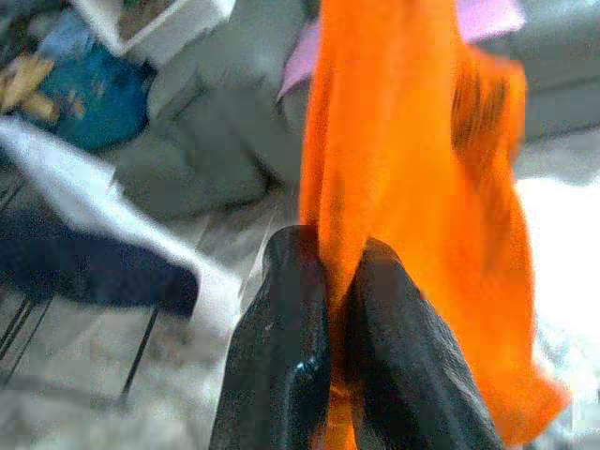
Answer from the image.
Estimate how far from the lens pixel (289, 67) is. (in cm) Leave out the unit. 98.6
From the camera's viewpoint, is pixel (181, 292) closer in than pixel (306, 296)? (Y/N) N.
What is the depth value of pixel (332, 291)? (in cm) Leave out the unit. 7.0
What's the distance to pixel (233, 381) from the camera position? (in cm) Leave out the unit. 5.8
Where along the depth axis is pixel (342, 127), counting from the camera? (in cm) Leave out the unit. 6.5
